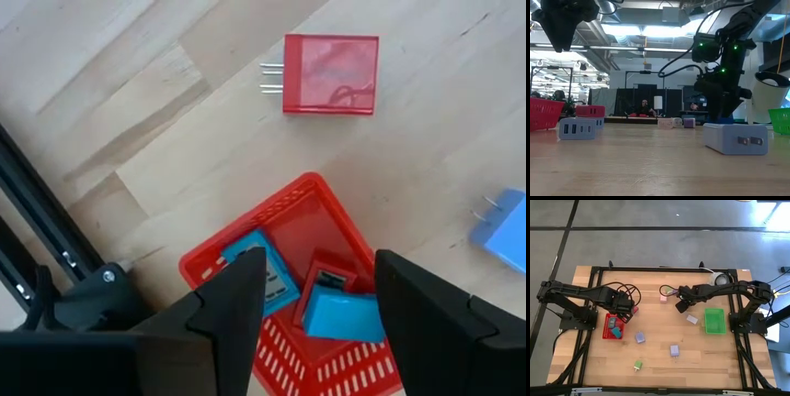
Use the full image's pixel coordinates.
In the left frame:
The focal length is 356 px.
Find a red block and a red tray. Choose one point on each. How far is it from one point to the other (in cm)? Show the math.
Red block: at (330, 75), depth ≈ 20.9 cm
Red tray: at (310, 220), depth ≈ 27.6 cm
Difference across the image ≈ 8.9 cm
Depth difference = 27.6 − 20.9 = 6.7 cm
Straight-line distance = √(difference across the image² + depth difference²) = √(8.9² + 6.7²) = 11.1 cm
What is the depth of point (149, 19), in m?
0.27
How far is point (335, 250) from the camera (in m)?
0.28
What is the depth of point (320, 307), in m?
0.25
